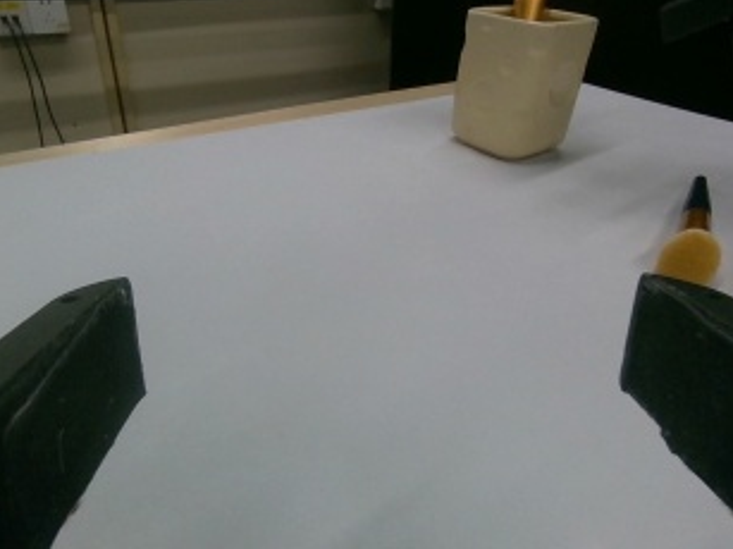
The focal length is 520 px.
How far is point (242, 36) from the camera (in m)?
1.513
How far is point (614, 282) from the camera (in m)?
0.290
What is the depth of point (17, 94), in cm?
127.1
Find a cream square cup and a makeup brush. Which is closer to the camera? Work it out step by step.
Cream square cup: at (524, 56), depth ≈ 38.5 cm
Makeup brush: at (688, 254), depth ≈ 28.8 cm
Compare the depths: 28.8 < 38.5
Answer: makeup brush
